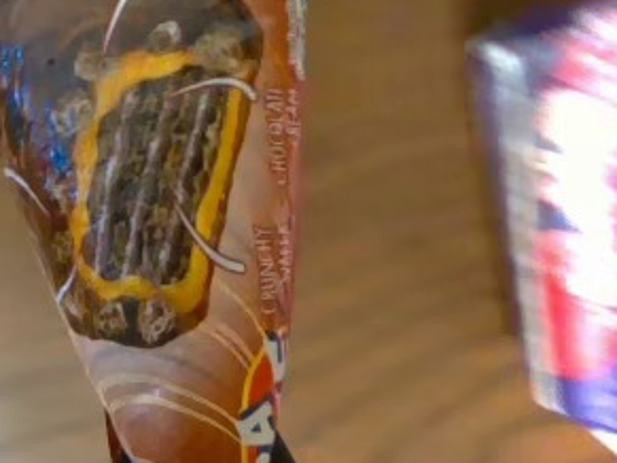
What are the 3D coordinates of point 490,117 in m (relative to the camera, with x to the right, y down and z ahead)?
(0.047, -0.030, 0.193)

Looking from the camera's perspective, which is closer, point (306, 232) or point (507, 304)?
point (306, 232)

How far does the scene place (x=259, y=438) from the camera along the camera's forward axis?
0.218 ft

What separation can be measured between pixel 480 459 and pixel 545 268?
91mm

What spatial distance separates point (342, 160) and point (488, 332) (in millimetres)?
81

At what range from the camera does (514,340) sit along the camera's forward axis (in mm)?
252

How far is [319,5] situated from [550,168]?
8.0 centimetres

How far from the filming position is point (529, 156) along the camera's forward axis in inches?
7.32

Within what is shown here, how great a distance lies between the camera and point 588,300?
0.636 feet

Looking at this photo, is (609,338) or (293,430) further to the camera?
(293,430)

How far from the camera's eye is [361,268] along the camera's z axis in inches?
8.89

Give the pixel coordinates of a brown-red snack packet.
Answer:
(132, 136)

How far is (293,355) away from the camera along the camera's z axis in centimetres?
22.1

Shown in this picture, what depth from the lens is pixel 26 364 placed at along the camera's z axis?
0.621 feet

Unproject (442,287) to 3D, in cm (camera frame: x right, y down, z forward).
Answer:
(4.2, 1.8, 23.8)

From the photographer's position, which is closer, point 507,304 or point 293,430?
point 293,430

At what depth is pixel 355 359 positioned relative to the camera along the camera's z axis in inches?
9.06

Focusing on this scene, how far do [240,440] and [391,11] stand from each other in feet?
0.579
